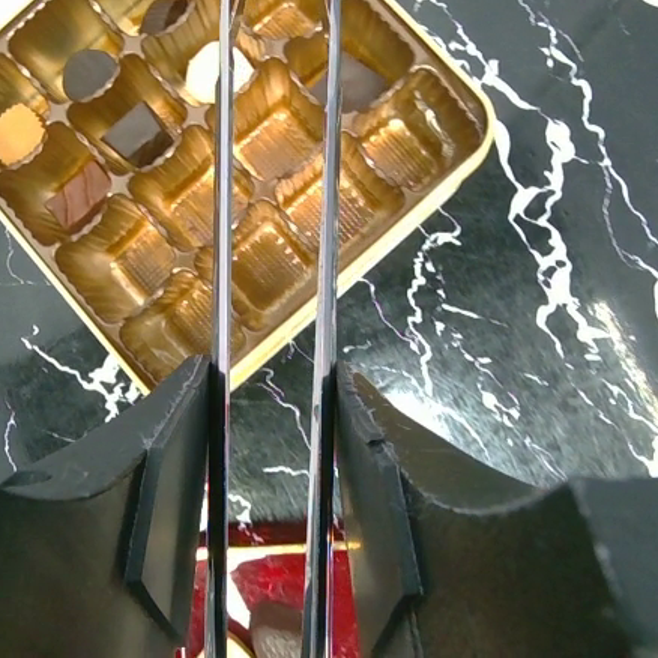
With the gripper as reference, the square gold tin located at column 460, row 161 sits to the right.
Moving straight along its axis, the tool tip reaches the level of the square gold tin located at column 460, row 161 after 5 in.
